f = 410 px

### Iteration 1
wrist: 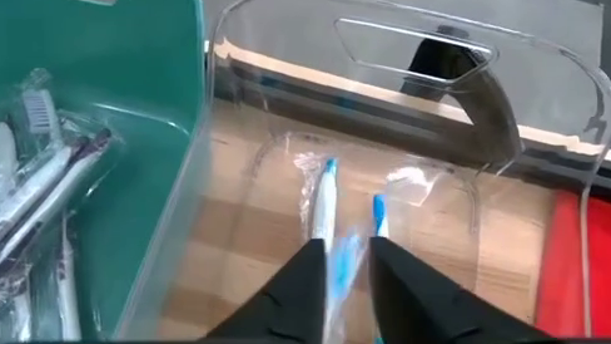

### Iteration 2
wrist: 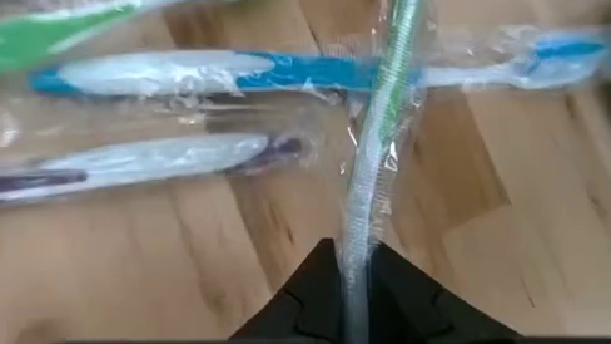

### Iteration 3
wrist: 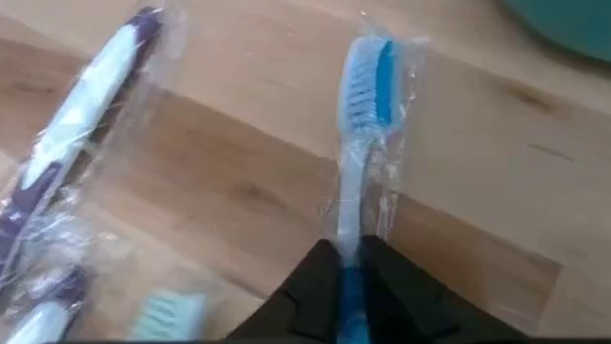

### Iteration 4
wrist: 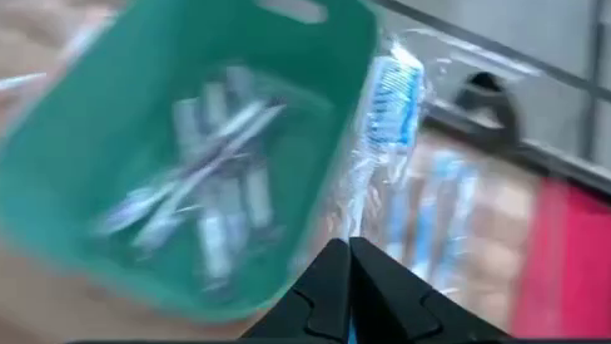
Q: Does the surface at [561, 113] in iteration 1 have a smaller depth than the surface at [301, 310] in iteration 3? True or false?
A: false
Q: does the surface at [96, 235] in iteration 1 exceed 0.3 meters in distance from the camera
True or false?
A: false
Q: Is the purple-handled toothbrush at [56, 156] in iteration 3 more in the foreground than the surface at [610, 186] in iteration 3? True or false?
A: false
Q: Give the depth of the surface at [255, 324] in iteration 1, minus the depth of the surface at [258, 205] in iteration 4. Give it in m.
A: -0.286 meters
